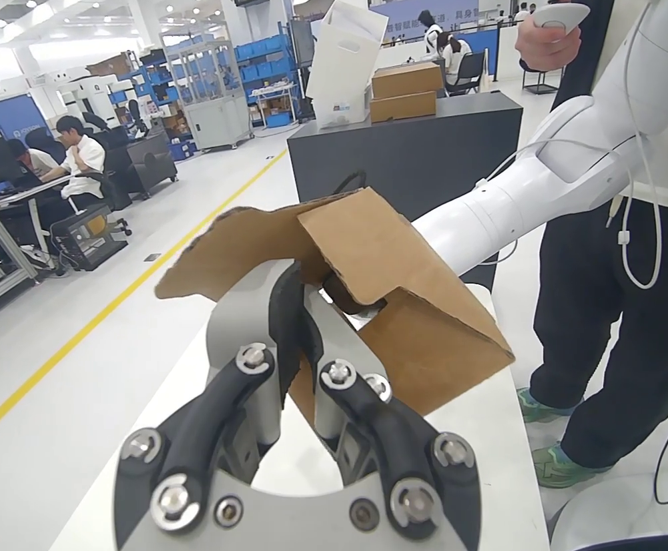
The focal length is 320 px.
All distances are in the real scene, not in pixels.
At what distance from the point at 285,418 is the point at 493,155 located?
995 millimetres

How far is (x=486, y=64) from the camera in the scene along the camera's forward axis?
4.534 meters

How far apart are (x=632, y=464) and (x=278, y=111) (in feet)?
21.716

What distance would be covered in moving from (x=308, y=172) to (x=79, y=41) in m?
7.383

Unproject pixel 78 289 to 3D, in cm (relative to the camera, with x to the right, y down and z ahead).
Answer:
(-199.4, 10.0, 223.7)

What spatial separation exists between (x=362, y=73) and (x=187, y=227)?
239.8 cm

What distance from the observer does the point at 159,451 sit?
64 millimetres

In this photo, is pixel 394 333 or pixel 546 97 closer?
pixel 394 333

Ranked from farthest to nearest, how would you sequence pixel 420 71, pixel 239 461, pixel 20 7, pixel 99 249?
1. pixel 20 7
2. pixel 99 249
3. pixel 420 71
4. pixel 239 461

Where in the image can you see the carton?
(414,308)

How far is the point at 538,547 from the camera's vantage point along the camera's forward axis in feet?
1.051

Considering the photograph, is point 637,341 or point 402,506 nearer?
point 402,506

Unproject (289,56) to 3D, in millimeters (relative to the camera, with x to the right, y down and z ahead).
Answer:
(-747, -3698, 5371)

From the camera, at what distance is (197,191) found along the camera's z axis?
12.533 feet

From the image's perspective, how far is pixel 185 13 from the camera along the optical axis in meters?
5.787

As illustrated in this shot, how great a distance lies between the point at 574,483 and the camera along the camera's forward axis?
3.052 feet

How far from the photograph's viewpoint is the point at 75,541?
35.2 cm

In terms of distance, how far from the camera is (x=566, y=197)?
41.7cm
